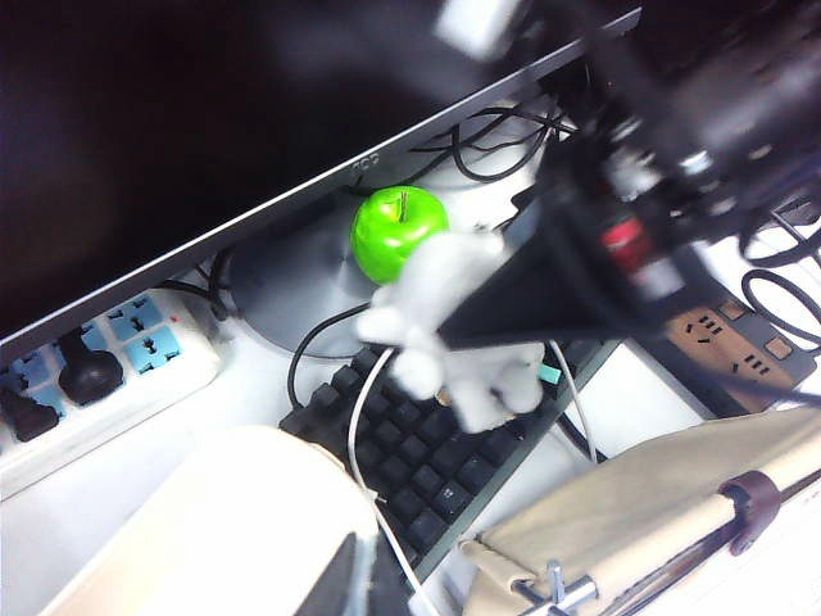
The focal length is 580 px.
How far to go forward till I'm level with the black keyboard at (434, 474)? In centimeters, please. 20.7
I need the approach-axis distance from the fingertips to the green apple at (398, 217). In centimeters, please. 36.4
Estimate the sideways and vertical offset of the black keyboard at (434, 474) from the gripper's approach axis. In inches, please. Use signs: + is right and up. 0.6, -7.5
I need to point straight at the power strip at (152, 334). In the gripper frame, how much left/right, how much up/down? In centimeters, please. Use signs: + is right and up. -19.7, -15.0
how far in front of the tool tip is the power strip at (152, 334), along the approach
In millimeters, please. 310
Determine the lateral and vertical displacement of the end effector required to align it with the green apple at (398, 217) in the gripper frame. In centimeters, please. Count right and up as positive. -1.2, -7.6
